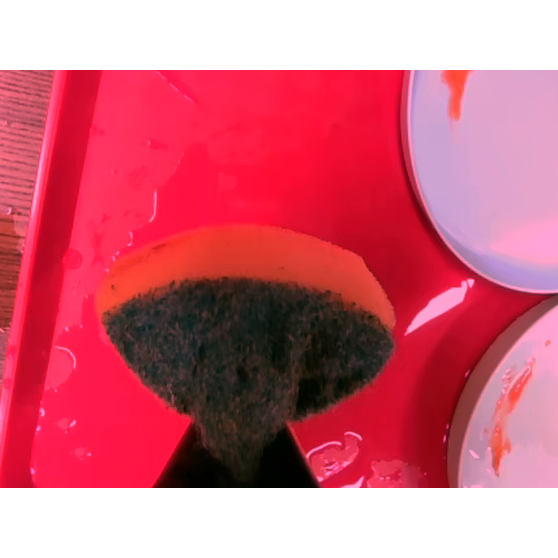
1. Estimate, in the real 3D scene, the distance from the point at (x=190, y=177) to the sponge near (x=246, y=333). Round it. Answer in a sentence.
I'd say 12 cm.
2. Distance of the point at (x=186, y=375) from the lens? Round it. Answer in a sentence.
It's roughly 8 cm from the lens.
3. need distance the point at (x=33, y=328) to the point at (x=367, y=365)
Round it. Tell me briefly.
Around 14 cm.
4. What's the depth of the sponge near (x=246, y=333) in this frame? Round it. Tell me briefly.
About 8 cm.
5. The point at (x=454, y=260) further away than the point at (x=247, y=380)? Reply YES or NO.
YES.
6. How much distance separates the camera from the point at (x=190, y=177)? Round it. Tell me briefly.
Around 18 cm.
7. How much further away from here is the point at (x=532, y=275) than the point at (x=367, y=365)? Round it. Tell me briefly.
Close to 15 cm.
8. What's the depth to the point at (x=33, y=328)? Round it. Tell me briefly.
17 cm, roughly.
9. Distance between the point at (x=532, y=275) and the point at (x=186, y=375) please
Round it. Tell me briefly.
About 22 cm.
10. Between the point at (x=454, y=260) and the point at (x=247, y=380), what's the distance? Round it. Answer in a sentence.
It comes to 18 cm.
